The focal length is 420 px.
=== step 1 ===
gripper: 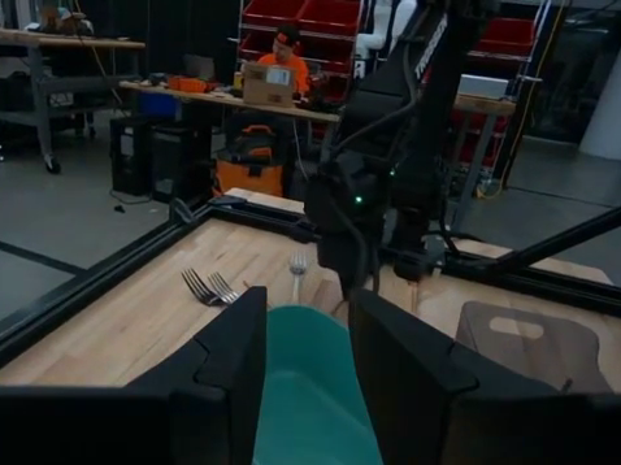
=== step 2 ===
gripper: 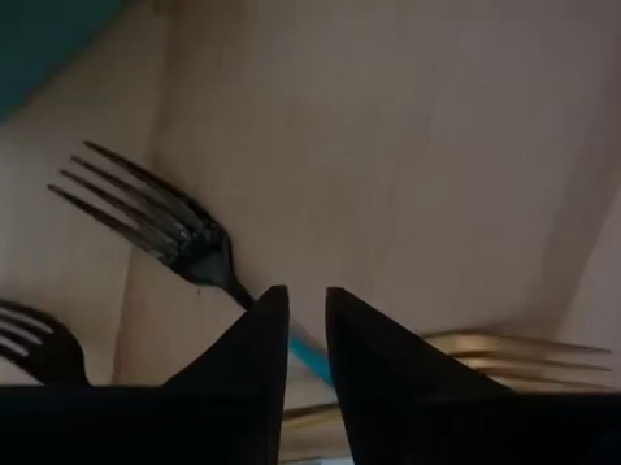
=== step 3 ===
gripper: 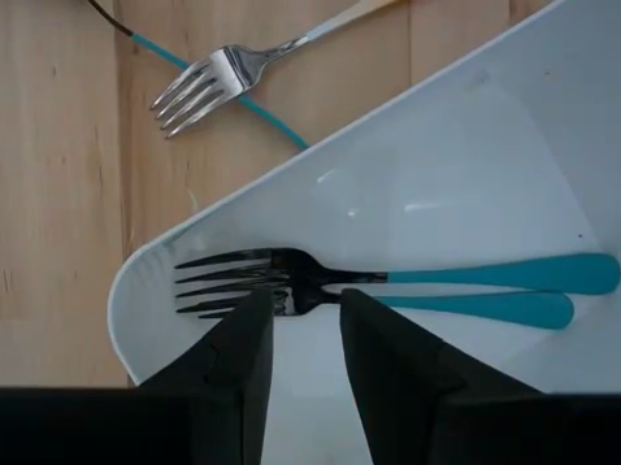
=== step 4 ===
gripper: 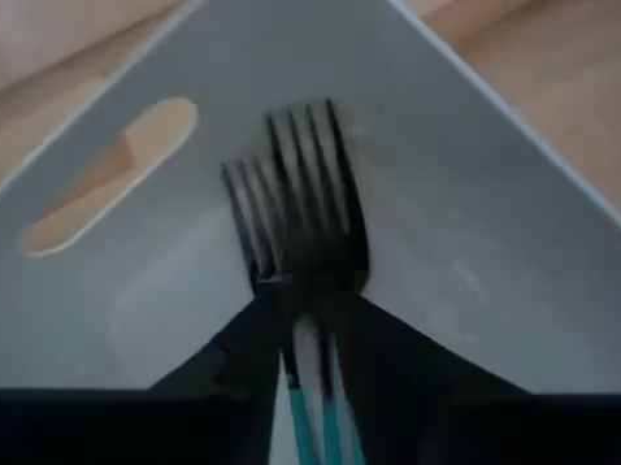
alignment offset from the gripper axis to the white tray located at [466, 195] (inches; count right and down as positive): [+2.2, -0.8]
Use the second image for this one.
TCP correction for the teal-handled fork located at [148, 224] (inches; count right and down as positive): [-2.0, -0.6]
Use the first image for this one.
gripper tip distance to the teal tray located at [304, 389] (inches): 13.8
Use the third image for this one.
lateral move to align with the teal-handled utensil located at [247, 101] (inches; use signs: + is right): -0.9
